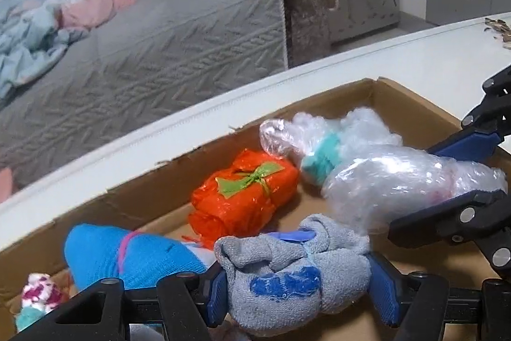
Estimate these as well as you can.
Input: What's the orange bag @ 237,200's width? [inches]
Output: roughly 1.5 inches
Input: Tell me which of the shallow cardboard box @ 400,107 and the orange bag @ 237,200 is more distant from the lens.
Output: It would be the shallow cardboard box.
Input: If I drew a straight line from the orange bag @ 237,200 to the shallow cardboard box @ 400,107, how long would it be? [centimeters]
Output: Straight line: 12.3 centimeters.
